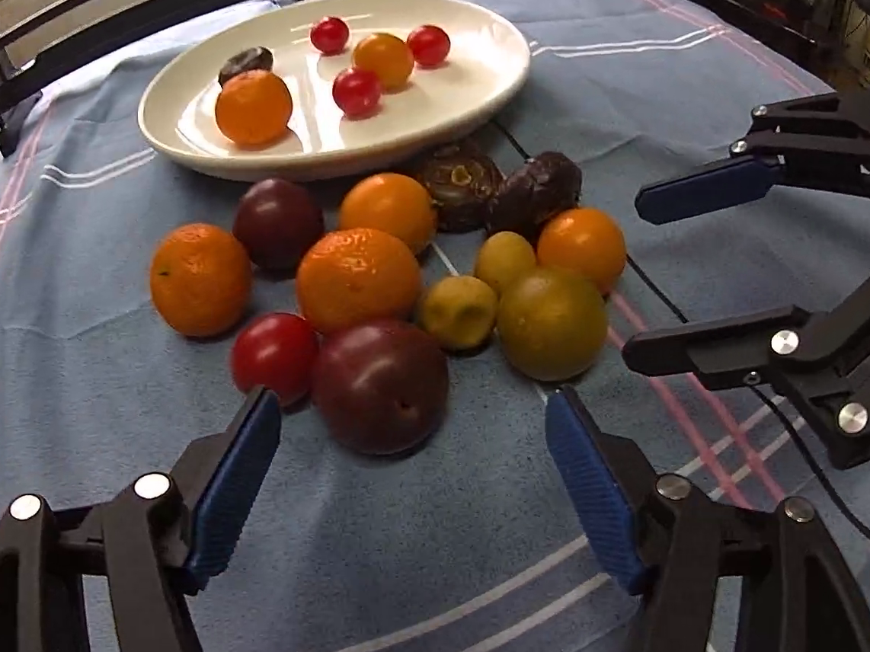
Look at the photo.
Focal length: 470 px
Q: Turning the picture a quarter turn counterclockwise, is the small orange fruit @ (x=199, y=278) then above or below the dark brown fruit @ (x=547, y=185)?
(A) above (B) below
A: B
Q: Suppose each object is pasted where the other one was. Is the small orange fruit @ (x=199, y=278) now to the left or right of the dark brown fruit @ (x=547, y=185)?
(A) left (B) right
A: B
